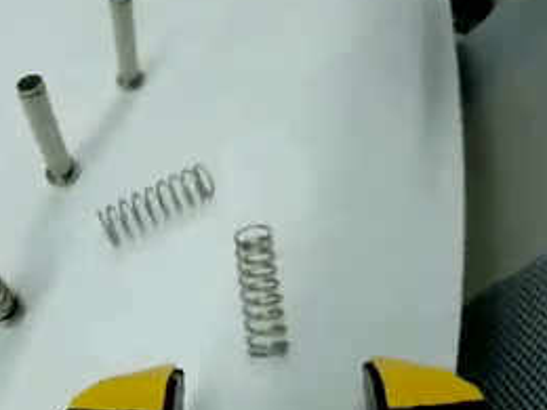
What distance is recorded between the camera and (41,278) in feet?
0.564

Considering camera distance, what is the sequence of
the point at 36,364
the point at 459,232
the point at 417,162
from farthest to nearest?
the point at 417,162, the point at 459,232, the point at 36,364

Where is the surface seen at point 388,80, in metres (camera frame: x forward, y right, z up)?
(0.268, 0.073, 0.078)

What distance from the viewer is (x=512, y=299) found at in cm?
20.8

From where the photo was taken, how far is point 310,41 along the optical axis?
28.4cm

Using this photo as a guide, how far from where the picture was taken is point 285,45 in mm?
277

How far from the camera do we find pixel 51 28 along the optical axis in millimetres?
267

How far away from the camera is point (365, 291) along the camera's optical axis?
0.188 metres

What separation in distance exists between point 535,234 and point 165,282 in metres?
0.190

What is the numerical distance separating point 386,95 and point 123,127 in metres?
0.155

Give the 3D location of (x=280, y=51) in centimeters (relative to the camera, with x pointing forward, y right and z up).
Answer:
(27.2, 0.5, 9.8)

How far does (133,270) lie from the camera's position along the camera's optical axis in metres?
0.181

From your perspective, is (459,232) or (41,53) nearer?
(459,232)

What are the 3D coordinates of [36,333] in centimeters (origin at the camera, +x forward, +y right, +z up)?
(15.9, -9.6, -5.4)

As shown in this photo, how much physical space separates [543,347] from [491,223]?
8.7cm

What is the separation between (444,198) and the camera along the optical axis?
221 millimetres

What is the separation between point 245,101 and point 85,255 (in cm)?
12.1

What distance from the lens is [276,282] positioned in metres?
0.184

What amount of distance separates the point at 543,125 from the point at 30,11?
0.365 m

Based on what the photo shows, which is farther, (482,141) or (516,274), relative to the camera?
(482,141)

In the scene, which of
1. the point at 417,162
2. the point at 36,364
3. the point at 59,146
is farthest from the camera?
the point at 417,162

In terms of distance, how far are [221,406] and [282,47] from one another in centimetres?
21.7

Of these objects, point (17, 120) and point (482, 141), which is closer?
point (17, 120)
